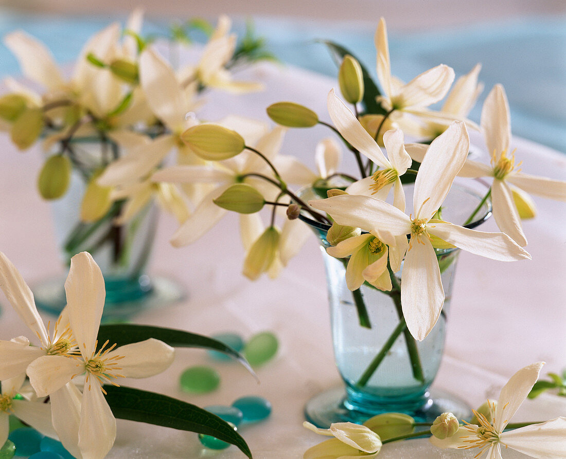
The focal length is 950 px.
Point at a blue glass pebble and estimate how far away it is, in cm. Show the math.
Position in the image: (253, 408)
Endpoints: (232, 404), (270, 411)
Size in pixels = √((270 - 232)² + (411 - 404)²) = 39 px
Actual size ≈ 1.4 cm
Depth = focal length · actual size / size in pixels = 950 · 1.4 / 39 = 34.1 cm
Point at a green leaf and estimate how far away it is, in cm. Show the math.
Position in the image: (165, 337)
Endpoints: (100, 328), (246, 361)
Size in pixels = √((246 - 100)² + (361 - 328)²) = 150 px
Actual size ≈ 5.0 cm
Depth = focal length · actual size / size in pixels = 950 · 5.0 / 150 = 31.7 cm
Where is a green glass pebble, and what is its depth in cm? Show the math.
Position in the image: (199, 380)
Endpoints: (180, 381), (219, 378)
Size in pixels = √((219 - 180)² + (381 - 378)²) = 39 px
Actual size ≈ 1.5 cm
Depth = focal length · actual size / size in pixels = 950 · 1.5 / 39 = 36.5 cm
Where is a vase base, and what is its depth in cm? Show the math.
Position in the image: (340, 413)
Endpoints: (304, 409), (470, 407)
Size in pixels = √((470 - 304)² + (409 - 407)²) = 166 px
Actual size ≈ 5.8 cm
Depth = focal length · actual size / size in pixels = 950 · 5.8 / 166 = 33.2 cm
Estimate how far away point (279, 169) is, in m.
0.332
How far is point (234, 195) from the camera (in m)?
0.302
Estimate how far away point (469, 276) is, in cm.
44.1
